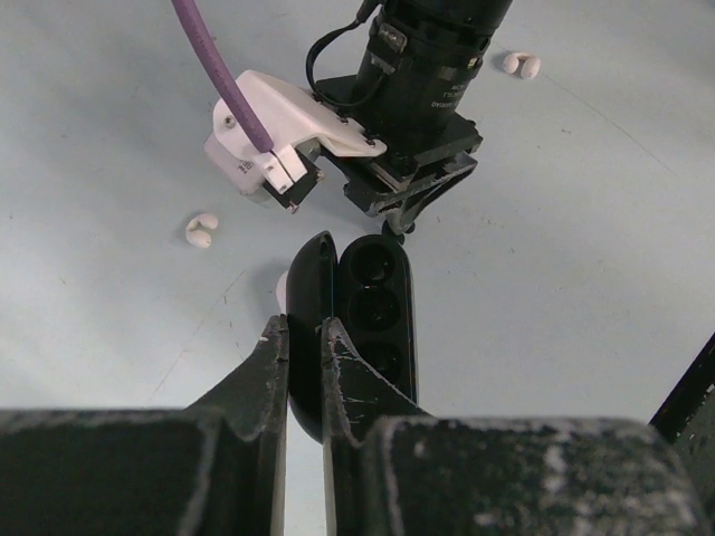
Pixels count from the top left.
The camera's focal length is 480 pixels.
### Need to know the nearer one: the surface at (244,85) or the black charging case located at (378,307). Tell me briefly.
The black charging case located at (378,307) is the nearer one.

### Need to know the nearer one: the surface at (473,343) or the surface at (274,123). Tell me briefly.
The surface at (274,123) is the nearer one.

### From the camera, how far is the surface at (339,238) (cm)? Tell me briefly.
37.5 cm or so.

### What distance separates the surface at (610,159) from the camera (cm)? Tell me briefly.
Approximately 40.2 cm.

